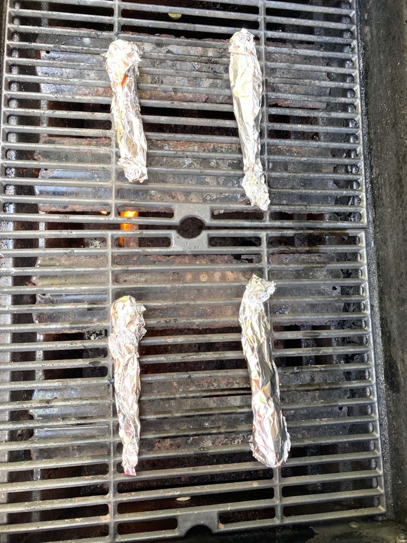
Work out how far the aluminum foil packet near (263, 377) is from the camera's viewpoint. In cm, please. 63 cm.
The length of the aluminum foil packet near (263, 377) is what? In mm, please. 225 mm.
